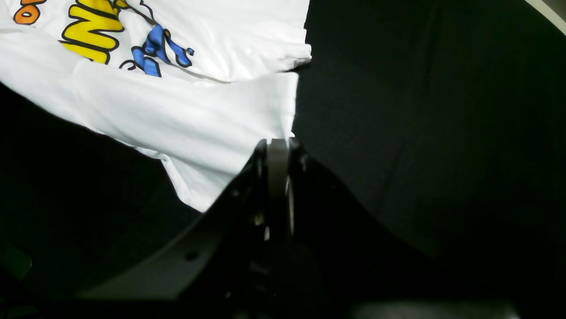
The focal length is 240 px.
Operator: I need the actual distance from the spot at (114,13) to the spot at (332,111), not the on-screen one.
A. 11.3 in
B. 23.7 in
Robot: A
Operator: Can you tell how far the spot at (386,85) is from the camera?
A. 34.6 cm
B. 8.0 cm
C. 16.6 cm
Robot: A
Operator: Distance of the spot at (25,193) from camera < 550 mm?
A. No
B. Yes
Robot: B
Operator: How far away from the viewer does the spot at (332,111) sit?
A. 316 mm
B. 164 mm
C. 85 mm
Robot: A
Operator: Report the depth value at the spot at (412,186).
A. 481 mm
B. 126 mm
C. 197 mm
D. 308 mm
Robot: D
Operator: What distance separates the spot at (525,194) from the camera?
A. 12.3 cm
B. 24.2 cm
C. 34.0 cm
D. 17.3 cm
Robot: C
